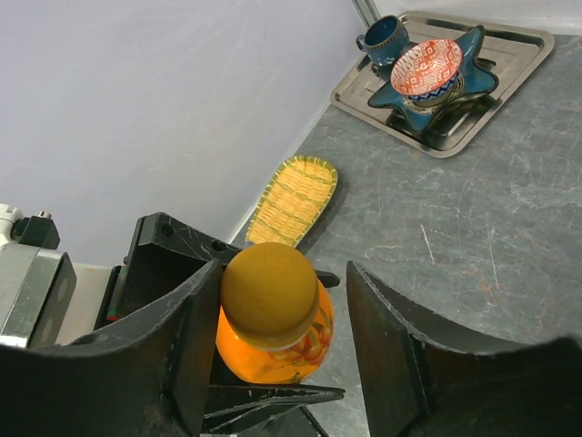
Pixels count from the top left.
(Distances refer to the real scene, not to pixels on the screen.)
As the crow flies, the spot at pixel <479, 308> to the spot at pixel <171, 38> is 0.650 m.
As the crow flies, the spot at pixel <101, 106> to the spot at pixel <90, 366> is 0.661 m.
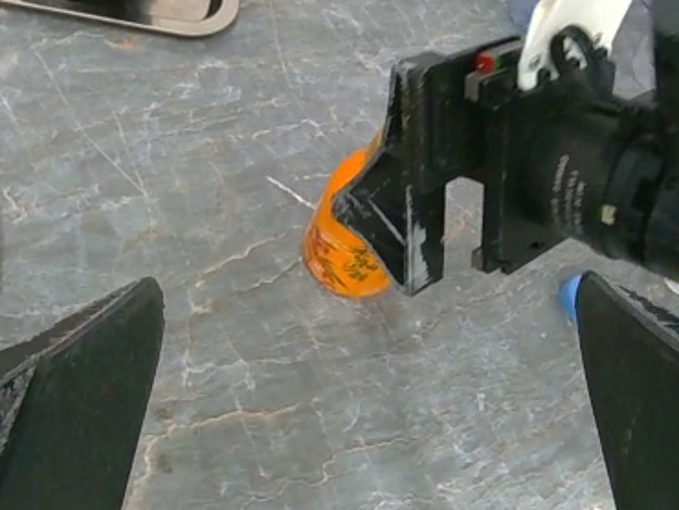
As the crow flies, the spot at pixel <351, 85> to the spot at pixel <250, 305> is 0.190 m.
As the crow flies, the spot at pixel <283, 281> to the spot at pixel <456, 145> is 0.187 m.
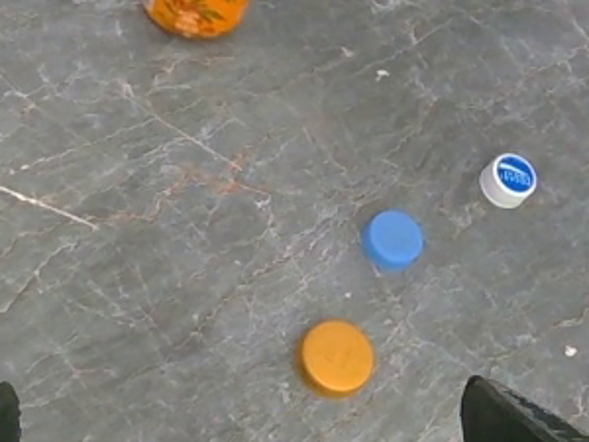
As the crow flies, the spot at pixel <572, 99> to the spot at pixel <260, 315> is 0.278 m.
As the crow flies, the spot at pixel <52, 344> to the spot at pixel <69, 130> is 0.121 m.
